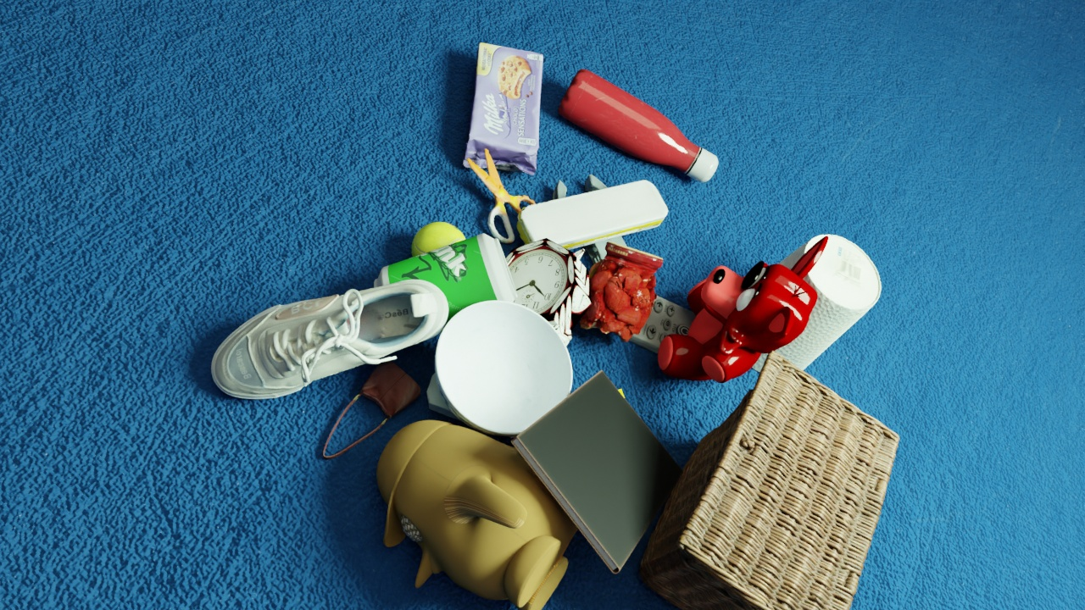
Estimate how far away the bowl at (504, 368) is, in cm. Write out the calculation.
Opposite edges: (434, 368), (572, 368)
True span across the line of sight ~ 14.4 cm
Apparent span = 572 - 434 = 138 px
Focal length ~ 780 px
Depth = focal length * true span / apparent span = 780 * 14.4 / 138 = 81.4 cm
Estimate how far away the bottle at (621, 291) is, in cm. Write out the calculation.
Opposite edges: (632, 248), (607, 333)
True span across the line of sight ~ 10.6 cm
Apparent span = sqrt((632 - 607)**2 + (333 - 248)**2) = 89 px
Depth = focal length * true span / apparent span = 780 * 10.6 / 89 = 92.9 cm
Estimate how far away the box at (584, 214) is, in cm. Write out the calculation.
Opposite edges: (518, 232), (663, 199)
True span across the line of sight ~ 18.9 cm
Apparent span = sqrt((663 - 518)**2 + (232 - 199)**2) = 149 px
Depth = focal length * true span / apparent span = 780 * 18.9 / 149 = 98.9 cm
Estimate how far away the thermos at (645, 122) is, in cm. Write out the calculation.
Opposite edges: (567, 88), (715, 172)
True span across the line of sight ~ 24.1 cm
Apparent span = sqrt((715 - 567)**2 + (172 - 88)**2) = 170 px
Depth = focal length * true span / apparent span = 780 * 24.1 / 170 = 110.6 cm
